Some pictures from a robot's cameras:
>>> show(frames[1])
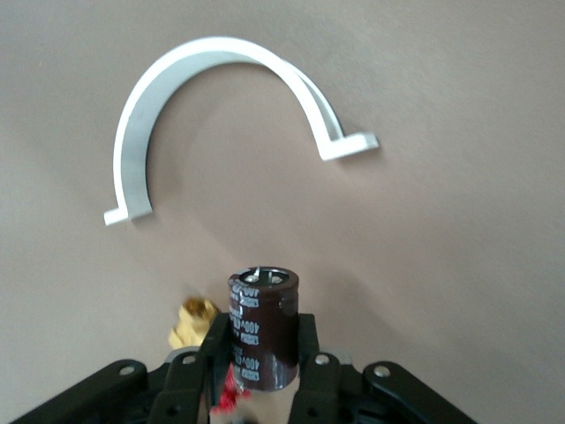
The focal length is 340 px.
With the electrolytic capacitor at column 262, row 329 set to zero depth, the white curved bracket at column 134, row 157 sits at 11 cm.
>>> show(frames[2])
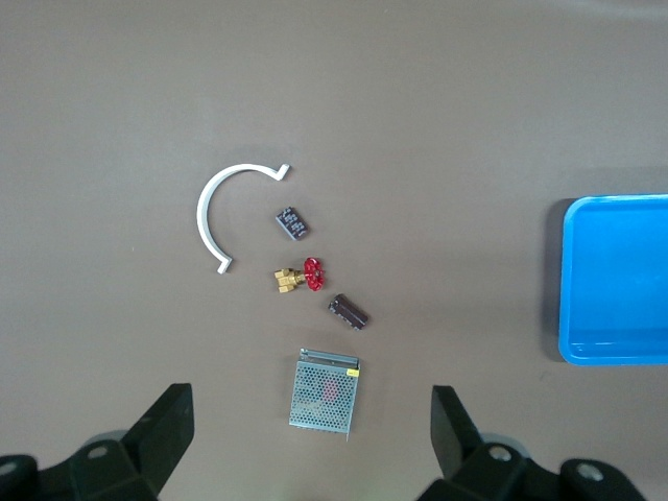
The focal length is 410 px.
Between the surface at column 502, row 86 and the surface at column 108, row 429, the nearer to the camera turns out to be the surface at column 502, row 86.
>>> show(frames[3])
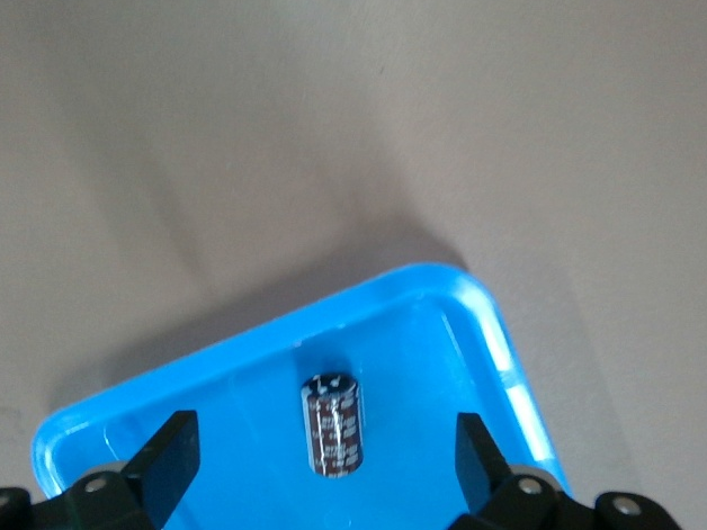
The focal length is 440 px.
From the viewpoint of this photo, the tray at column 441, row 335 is 23 cm away.
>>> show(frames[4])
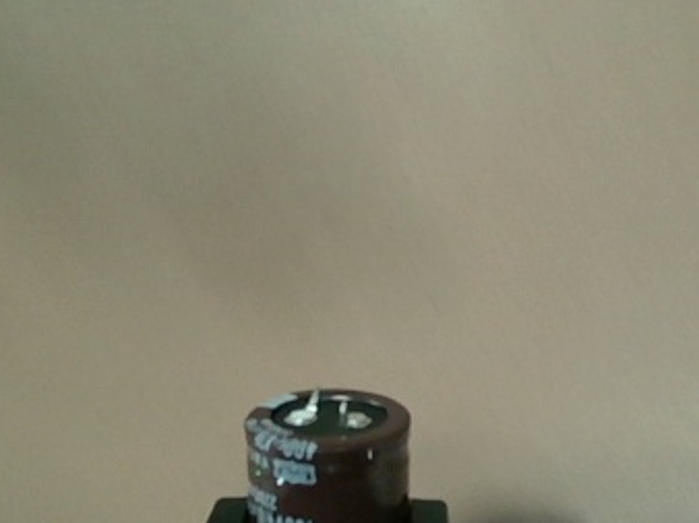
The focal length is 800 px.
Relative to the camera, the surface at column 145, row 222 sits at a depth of 30 cm.
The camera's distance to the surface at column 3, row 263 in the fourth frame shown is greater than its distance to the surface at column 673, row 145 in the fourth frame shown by 5 cm.
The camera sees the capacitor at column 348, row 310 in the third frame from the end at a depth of 64 cm.
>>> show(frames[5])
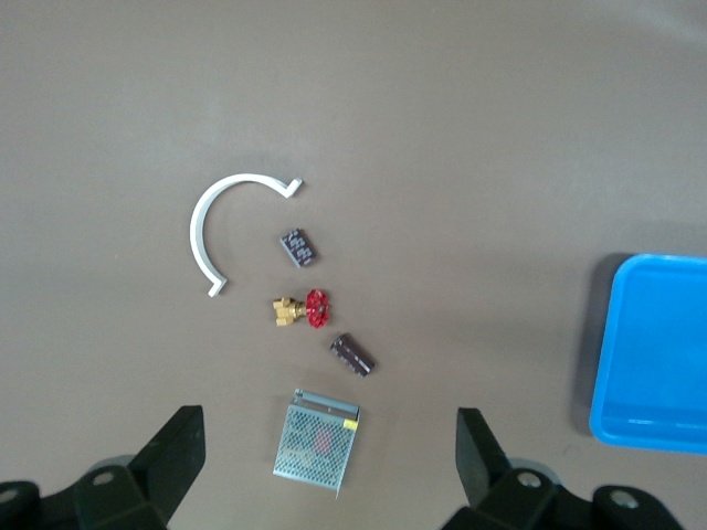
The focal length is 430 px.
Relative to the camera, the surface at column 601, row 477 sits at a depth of 62 cm.
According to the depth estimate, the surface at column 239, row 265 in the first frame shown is 24 cm from the camera.
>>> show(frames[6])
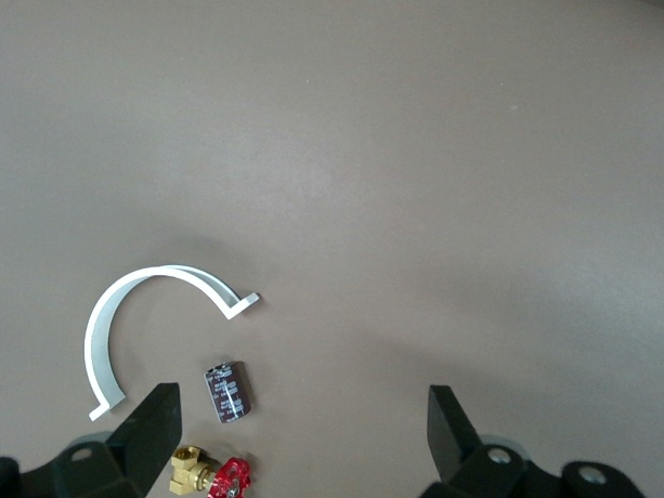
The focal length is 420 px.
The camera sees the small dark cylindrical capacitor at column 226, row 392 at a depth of 37 cm.
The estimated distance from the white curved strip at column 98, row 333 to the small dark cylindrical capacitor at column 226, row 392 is 14 cm.
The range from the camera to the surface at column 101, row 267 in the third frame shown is 24 cm.
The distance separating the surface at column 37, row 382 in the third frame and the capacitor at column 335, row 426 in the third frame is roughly 19 cm.
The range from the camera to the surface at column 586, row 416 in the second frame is 67 cm.
